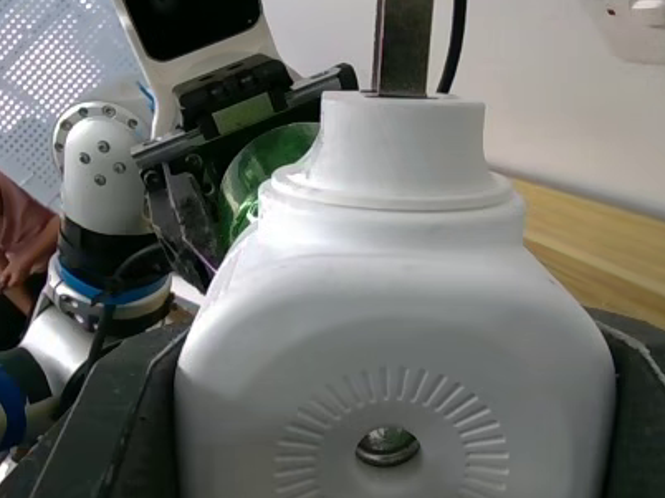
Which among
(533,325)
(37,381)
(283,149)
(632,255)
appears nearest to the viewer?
(533,325)

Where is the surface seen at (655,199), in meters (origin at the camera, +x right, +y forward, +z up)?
(0.237, 0.479, 0.036)

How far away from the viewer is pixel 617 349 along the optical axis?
84mm

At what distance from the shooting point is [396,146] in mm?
78

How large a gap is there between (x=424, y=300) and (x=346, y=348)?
1.1 centimetres

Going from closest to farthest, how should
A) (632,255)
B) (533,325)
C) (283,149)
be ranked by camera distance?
(533,325)
(283,149)
(632,255)

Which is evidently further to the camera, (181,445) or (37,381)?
(37,381)

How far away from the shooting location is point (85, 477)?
6.1 cm

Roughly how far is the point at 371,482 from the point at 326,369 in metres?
0.019

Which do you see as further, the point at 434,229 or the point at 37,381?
the point at 37,381

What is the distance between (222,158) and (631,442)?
0.154 metres

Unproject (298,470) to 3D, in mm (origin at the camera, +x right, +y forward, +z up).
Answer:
(-4, 81, -28)

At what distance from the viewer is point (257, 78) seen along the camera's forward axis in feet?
0.673

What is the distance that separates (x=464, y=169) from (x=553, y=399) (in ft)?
0.098

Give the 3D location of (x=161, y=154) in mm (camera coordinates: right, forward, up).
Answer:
(-53, 200, 29)

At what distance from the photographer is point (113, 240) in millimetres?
322

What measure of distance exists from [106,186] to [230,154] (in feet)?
0.418

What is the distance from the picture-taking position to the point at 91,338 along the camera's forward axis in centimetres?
34.8

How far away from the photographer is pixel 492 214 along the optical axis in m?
0.081

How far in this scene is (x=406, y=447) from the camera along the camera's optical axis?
0.277ft

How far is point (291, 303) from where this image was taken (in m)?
0.075

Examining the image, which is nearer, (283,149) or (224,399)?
(224,399)

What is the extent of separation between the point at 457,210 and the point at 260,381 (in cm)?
3.1
